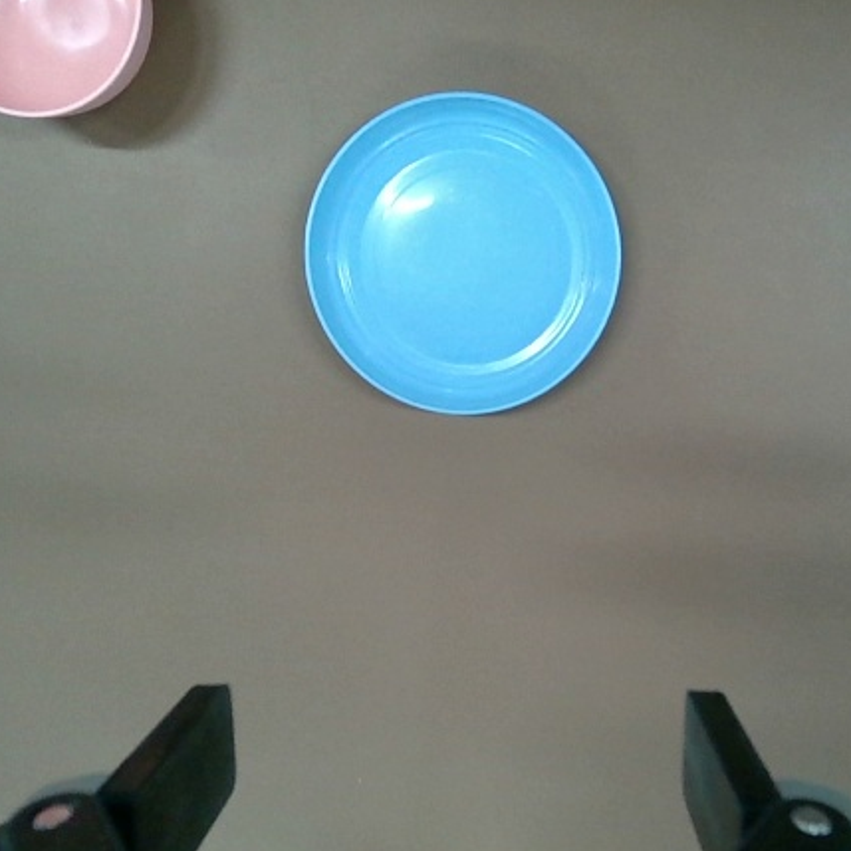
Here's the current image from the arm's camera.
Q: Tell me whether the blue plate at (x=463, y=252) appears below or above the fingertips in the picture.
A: The blue plate at (x=463, y=252) appears above the fingertips in the picture.
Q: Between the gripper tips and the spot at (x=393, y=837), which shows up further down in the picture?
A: The spot at (x=393, y=837) is further down in the picture.
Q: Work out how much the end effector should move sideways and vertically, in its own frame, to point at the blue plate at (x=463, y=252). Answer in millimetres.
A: The in-plane displacement from the gripper axis to the blue plate at (x=463, y=252) amounts to 21 millimetres to the left and 135 millimetres up.
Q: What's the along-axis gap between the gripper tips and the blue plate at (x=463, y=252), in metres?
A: The along-axis distance from the fingertips to the blue plate at (x=463, y=252) works out to 0.352 metres.
